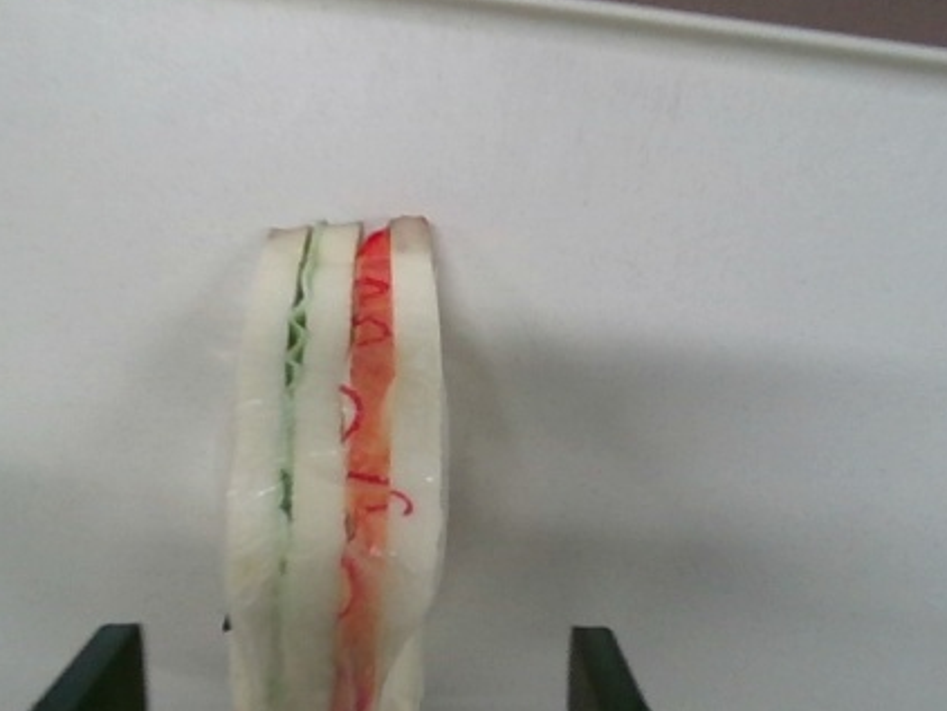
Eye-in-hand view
* **forward TCP travel left to the tray at <784, 339> (inches):** 4
* **Up/down to aim the fingers at the tray at <784, 339> (camera frame):** up
* **the tray at <784, 339> lateral displacement relative to the gripper (inches):** 5 to the right
